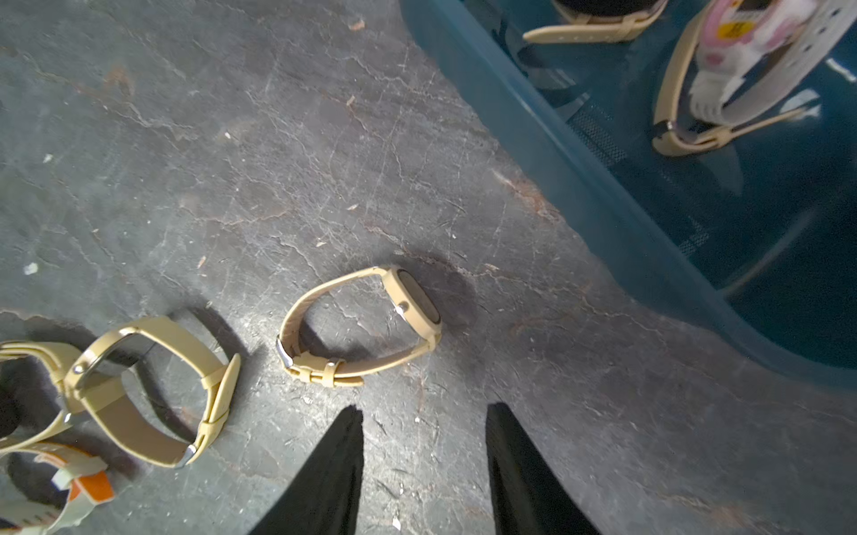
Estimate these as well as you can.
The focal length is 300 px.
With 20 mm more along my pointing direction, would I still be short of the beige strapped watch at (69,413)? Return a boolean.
True
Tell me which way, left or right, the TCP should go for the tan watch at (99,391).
Left
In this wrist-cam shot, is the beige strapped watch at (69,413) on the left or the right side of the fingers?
Left
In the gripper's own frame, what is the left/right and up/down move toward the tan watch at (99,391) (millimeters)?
154 mm to the left and 28 mm down
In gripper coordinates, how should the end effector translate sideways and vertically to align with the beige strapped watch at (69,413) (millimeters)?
171 mm to the left and 38 mm down
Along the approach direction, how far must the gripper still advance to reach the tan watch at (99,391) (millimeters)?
38 mm
